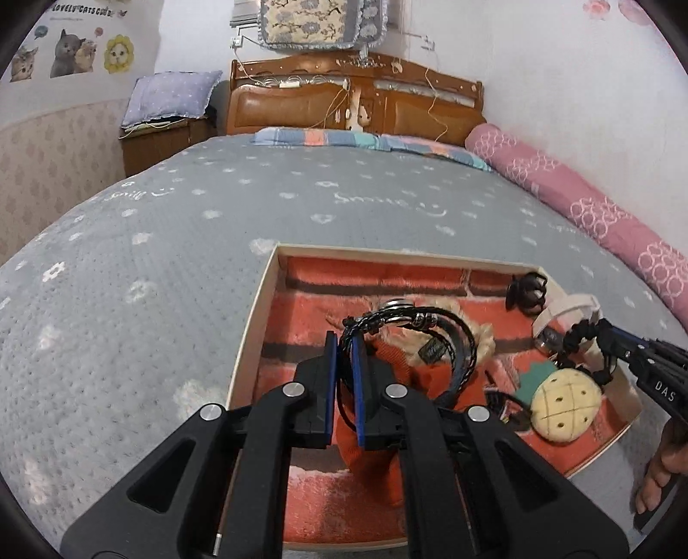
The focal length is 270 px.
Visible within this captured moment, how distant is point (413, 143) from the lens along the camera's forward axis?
1.284 metres

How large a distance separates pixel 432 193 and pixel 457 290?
1.426ft

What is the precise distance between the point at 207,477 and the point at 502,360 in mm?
230

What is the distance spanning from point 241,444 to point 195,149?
1.304 meters

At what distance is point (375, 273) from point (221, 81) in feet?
6.294

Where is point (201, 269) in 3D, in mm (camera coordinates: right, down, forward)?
(-157, -4, 264)

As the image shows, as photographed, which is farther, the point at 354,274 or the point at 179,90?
the point at 179,90

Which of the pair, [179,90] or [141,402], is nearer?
[141,402]

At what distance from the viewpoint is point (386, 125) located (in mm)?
1497

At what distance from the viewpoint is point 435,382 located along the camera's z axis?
11.8 cm

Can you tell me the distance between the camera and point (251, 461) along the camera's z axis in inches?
1.85

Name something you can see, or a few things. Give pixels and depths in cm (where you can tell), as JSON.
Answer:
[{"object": "tray", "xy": [258, 310], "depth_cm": 18.5}, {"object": "black braided bracelet", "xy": [447, 318]}, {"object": "white watch strap", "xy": [568, 305], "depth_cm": 18.3}, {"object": "orange scrunchie", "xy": [370, 456], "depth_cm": 10.1}, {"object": "pineapple plush", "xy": [563, 404]}, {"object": "cream scrunchie", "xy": [486, 340], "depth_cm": 16.7}]

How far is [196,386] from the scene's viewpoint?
5.95 inches

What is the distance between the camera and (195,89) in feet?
3.814

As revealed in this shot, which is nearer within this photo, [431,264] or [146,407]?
[146,407]

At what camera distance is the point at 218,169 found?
2.218 ft

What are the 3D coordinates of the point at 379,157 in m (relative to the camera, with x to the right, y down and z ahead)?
(0.151, -0.493, 1.044)

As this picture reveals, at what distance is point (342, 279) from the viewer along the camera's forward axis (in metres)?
0.266
